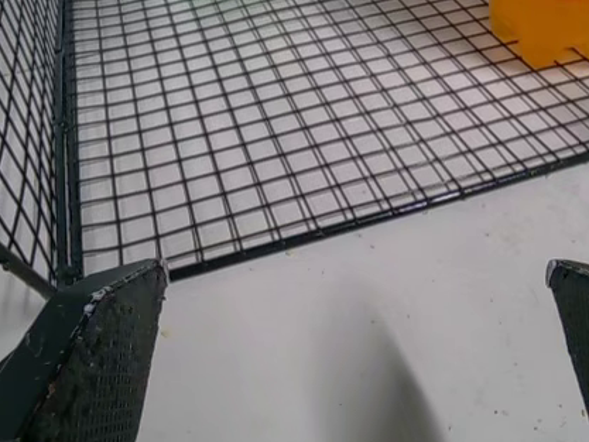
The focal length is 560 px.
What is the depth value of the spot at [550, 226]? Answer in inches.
Around 6.7 inches.
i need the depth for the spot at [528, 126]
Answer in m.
Around 0.207 meters.
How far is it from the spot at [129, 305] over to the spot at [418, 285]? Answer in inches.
Around 3.8 inches.
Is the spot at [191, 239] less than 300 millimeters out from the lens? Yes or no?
Yes.
